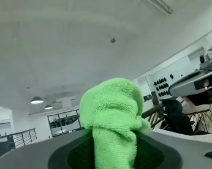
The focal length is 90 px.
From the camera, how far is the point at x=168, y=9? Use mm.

1888 mm.

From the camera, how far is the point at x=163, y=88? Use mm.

4565 mm.

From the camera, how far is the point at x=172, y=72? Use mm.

3965 mm.

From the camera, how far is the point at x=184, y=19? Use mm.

1806 mm.

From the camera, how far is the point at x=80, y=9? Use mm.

1899 mm.

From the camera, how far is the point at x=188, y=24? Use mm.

1754 mm.

